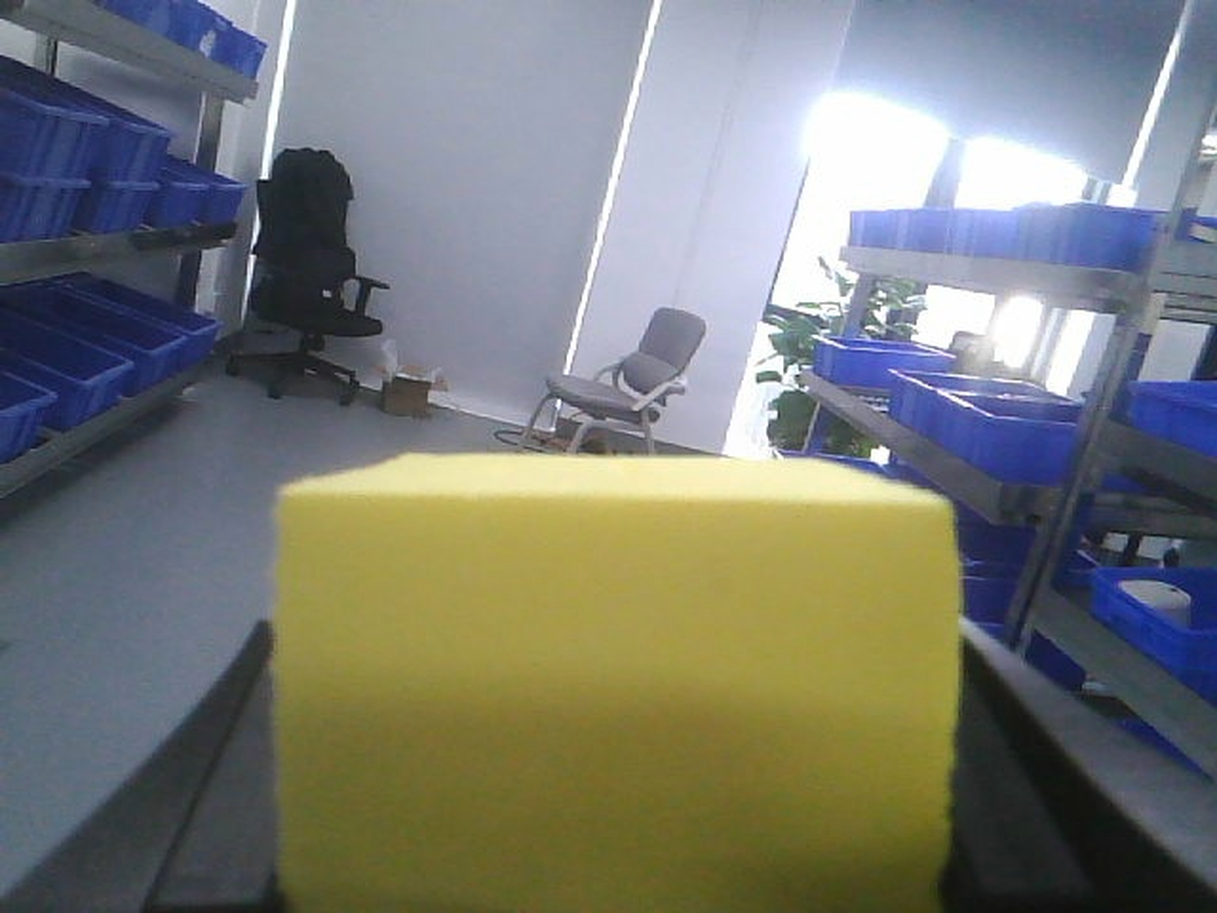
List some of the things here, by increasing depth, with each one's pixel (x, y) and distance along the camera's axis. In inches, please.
- blue plastic bin: [1191, 655], 64.7 in
- blue plastic bin: [42, 135], 79.0 in
- blue plastic bin: [31, 208], 82.5 in
- blue plastic bin: [23, 404], 89.7 in
- blue plastic bin: [1018, 440], 91.0 in
- blue plastic bin: [128, 145], 96.5 in
- blue plastic bin: [107, 206], 98.3 in
- blue plastic bin: [86, 379], 110.4 in
- blue plastic bin: [153, 350], 121.5 in

